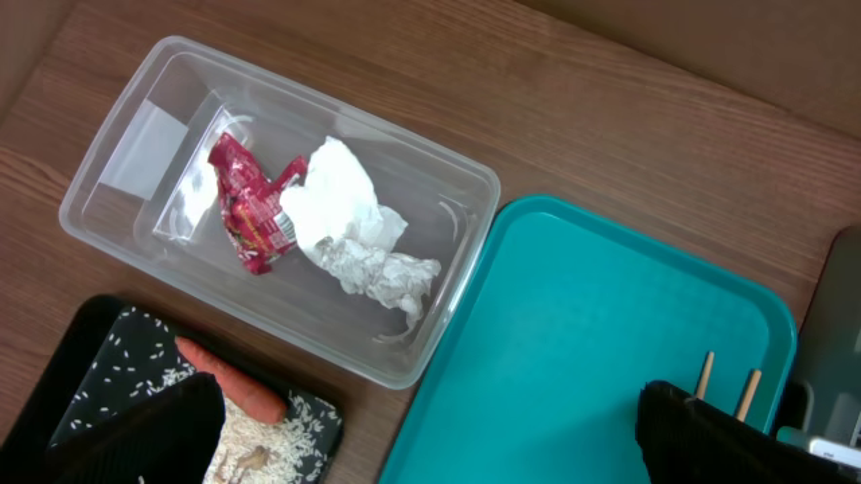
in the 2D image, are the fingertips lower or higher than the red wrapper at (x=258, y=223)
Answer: Lower
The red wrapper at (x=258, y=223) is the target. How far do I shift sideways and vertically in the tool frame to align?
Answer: Left: 16.3 centimeters, down: 9.1 centimeters
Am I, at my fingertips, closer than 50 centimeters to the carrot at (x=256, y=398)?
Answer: Yep
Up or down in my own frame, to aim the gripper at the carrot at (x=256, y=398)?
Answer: Down
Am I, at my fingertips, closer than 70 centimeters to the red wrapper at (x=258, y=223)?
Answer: Yep
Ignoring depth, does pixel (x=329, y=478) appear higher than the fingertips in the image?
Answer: Nope
